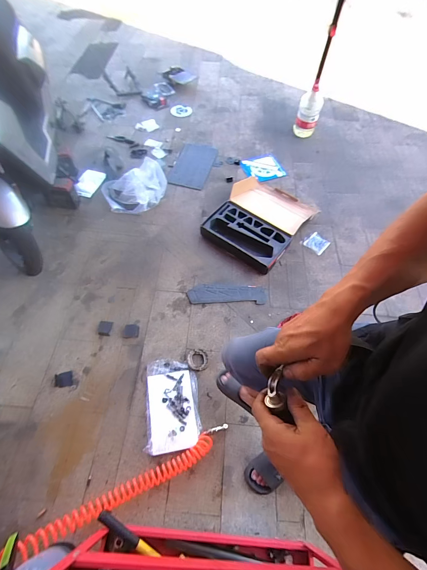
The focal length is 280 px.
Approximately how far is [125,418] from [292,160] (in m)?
1.798

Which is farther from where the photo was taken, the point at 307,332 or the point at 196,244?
the point at 196,244

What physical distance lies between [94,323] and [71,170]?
899 mm

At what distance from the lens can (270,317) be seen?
1.340 m

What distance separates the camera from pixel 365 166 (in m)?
1.865

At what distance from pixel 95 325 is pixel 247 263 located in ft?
2.620

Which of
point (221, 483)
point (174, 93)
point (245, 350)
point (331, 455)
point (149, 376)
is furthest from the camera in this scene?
point (174, 93)

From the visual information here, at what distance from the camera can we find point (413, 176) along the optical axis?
1820 mm

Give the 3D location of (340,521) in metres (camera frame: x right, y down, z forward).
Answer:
(0.117, 0.218, 0.258)

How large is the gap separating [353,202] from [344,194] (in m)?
0.074

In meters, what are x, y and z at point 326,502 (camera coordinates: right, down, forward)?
(0.108, 0.208, 0.267)

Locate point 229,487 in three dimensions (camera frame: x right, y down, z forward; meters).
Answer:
(0.058, 0.734, 1.019)

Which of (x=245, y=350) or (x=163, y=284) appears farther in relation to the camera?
(x=163, y=284)

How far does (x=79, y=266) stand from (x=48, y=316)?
0.285 m

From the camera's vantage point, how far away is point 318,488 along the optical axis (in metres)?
0.274

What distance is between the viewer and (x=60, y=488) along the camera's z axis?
3.263 ft

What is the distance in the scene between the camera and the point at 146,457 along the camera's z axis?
3.504ft

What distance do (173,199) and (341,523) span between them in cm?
159.0

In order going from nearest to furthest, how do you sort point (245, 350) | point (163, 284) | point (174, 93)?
point (245, 350), point (163, 284), point (174, 93)

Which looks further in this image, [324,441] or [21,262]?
[21,262]

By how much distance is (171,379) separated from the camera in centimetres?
117.9

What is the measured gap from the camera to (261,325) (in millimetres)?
1326

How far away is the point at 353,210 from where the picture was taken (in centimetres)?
168.8
